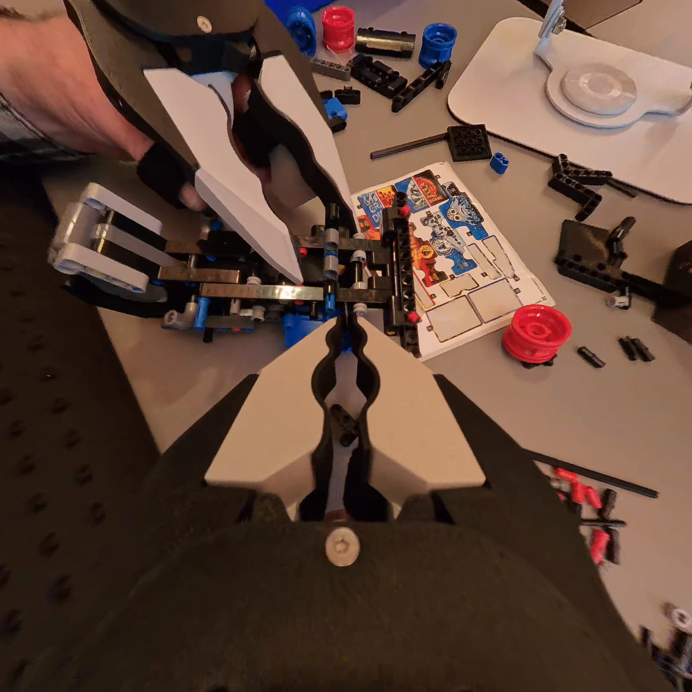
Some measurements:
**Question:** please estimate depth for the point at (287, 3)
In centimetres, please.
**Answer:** 28.3

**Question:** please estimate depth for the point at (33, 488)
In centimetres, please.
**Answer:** 14.7

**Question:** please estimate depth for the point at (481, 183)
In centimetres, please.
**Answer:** 23.5

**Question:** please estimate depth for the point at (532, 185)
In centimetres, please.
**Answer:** 23.4

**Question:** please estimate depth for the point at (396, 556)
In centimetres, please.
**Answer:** 4.8

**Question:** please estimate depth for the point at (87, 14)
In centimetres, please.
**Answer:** 10.9

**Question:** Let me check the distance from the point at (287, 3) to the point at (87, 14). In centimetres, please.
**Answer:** 27.5

